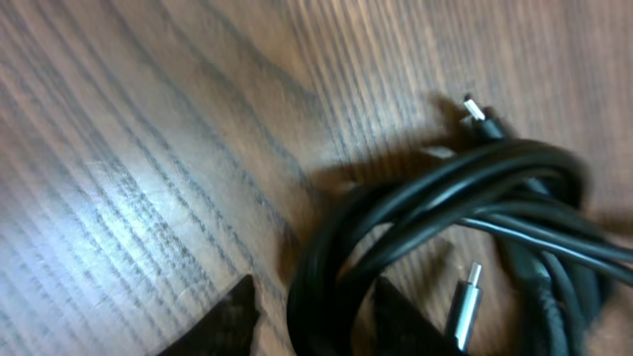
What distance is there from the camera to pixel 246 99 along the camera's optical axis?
3.94 inches

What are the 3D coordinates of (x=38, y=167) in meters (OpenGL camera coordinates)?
(-0.087, 0.003, -0.099)

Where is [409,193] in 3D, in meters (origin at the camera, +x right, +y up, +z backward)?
(0.025, -0.004, -0.089)

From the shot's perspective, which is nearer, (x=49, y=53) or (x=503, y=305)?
(x=49, y=53)

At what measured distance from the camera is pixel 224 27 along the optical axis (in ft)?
0.315

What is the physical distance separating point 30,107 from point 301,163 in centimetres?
8.4

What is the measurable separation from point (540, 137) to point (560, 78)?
0.066 ft

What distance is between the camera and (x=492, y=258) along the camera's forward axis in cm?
11.5

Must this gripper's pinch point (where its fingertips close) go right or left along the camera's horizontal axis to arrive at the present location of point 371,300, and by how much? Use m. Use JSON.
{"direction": "right", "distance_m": 0.020}

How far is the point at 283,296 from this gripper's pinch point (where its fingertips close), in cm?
2.2

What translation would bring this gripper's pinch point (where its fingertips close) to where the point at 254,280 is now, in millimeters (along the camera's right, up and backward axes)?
(-21, -1, -15)

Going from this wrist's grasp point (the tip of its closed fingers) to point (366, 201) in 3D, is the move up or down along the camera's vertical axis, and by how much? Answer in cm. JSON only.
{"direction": "up", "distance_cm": 2.7}

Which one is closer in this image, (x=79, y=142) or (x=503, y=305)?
(x=79, y=142)

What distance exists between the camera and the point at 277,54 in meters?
0.099

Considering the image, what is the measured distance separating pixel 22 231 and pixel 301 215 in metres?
0.090

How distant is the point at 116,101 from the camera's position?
0.098m

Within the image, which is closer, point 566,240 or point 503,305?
point 566,240

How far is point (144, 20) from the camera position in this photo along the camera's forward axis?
0.309 ft

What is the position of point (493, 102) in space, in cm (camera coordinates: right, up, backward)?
(5.8, 2.5, -10.6)

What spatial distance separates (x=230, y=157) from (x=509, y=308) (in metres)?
0.115

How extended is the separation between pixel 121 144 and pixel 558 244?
13.5 centimetres

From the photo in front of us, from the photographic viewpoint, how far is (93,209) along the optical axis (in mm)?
103

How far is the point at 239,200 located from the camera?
0.105 metres

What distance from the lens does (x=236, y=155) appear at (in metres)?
0.103

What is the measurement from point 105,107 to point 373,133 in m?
0.084
